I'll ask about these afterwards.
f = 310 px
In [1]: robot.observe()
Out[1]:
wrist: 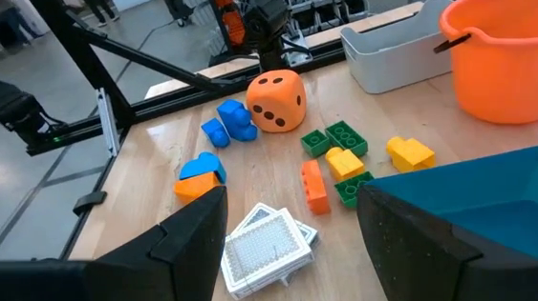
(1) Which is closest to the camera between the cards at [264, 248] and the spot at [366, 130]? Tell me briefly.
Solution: I'd say the cards at [264, 248].
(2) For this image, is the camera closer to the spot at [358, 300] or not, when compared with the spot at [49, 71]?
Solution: yes
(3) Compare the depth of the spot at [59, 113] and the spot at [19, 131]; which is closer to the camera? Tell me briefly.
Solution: I'd say the spot at [19, 131].
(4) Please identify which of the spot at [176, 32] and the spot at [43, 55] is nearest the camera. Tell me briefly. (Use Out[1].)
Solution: The spot at [176, 32], I think.
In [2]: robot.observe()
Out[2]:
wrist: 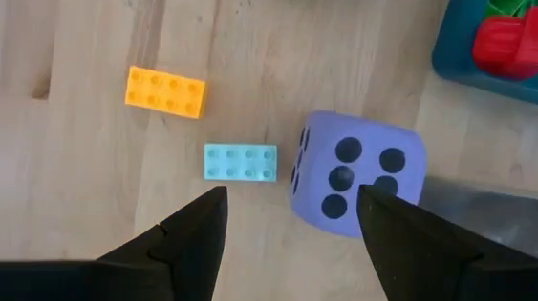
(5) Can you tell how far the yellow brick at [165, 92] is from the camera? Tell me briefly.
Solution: Depth: 0.25 meters.
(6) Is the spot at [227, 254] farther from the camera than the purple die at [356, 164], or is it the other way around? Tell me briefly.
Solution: The spot at [227, 254] is further.
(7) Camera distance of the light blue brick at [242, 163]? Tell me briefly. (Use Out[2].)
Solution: The light blue brick at [242, 163] sits about 0.27 meters away.
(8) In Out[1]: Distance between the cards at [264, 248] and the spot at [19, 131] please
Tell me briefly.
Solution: Somewhere around 0.70 meters.
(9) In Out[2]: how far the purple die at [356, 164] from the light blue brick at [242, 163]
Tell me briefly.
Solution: ~0.11 meters
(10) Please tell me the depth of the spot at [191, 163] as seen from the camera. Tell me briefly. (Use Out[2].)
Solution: I'd estimate 0.28 meters.
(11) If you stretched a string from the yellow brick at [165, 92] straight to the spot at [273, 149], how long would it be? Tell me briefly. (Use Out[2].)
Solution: Best guess: 0.10 meters.
